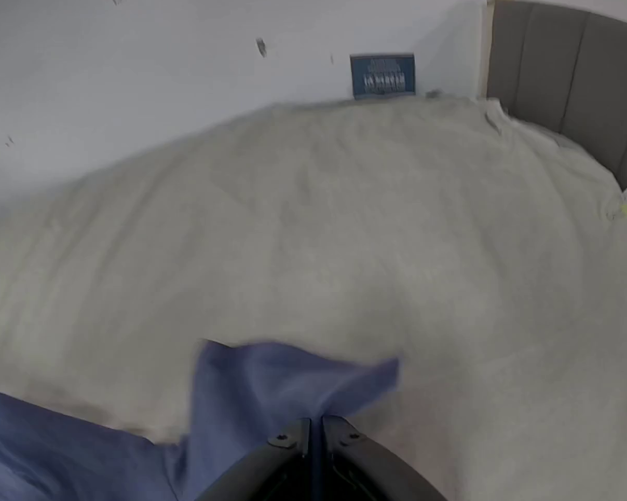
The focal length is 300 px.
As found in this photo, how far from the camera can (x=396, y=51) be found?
68.0 cm

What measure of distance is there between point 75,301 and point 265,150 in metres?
0.40

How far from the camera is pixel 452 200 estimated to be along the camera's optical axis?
32.5cm

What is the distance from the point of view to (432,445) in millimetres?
155

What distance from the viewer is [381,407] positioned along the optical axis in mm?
181

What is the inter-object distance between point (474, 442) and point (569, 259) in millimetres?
218

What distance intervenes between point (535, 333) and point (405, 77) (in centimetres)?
78.2

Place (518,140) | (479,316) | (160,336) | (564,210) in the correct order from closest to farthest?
(479,316) → (160,336) → (564,210) → (518,140)

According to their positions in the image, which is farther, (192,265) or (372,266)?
(192,265)

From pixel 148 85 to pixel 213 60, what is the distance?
0.20m

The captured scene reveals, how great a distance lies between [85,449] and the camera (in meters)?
0.16

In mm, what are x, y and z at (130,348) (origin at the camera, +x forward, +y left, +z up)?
(248, 186, -93)

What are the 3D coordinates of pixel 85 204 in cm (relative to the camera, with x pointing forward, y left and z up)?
(55.4, 52.7, 12.7)

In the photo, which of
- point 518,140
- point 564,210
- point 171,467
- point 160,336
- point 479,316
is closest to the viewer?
point 171,467

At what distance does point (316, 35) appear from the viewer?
2.137 feet

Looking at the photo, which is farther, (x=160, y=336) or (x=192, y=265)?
(x=192, y=265)

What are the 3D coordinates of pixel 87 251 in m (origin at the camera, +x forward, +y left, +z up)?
(0.394, 0.369, 0.011)

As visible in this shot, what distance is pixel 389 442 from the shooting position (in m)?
0.16

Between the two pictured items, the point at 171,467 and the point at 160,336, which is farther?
the point at 160,336

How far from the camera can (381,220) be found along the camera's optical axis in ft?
1.04

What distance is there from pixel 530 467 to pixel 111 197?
0.76 metres

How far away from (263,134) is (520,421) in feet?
2.03

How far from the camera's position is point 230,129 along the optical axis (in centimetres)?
67.0
